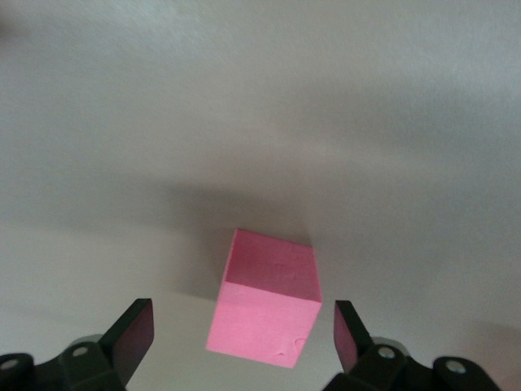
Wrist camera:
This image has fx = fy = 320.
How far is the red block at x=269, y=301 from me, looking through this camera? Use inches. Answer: 7.3 inches.
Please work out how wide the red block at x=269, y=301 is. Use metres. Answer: 0.060 metres.
